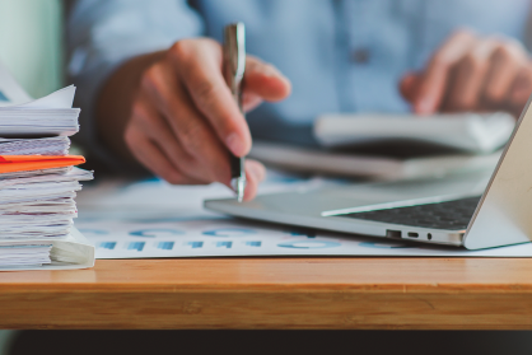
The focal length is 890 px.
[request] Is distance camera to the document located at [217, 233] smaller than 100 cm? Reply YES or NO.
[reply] YES
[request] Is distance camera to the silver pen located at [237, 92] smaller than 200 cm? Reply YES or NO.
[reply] YES
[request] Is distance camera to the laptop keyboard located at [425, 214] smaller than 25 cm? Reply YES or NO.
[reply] NO
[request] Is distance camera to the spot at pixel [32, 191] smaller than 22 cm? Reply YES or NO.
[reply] NO
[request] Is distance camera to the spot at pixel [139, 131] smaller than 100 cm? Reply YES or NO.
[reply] YES
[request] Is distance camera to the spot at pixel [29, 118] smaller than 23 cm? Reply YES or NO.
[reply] NO
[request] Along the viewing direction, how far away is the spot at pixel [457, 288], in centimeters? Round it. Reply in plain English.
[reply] Somewhere near 46 cm.
